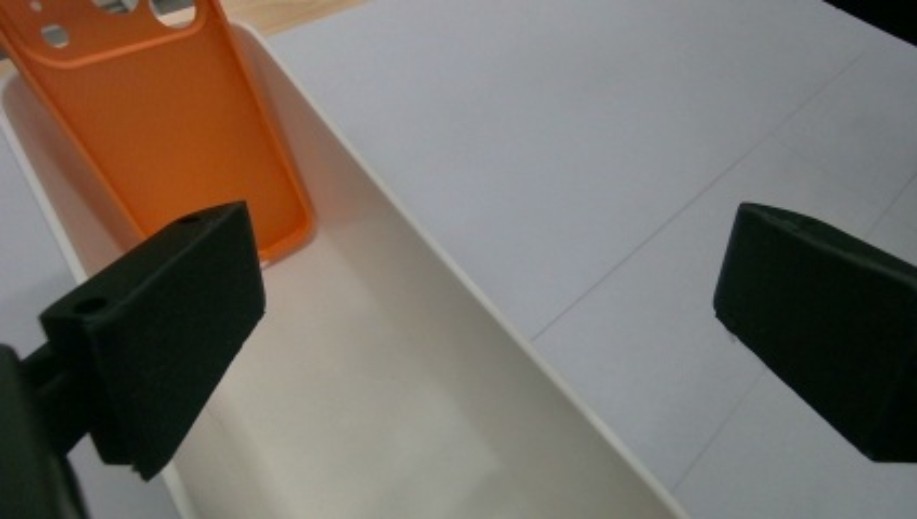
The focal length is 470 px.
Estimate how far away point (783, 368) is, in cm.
7.7
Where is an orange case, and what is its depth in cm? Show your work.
Position in the image: (143, 89)
Endpoints: (84, 155), (249, 78)
Apparent size = √((249 - 84)² + (155 - 78)²) = 182 px
Real size ≈ 7.3 cm
Distance = focal length × real size / apparent size = 470 × 7.3 / 182 = 18.9 cm
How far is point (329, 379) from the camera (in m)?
0.220
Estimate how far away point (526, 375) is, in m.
0.148
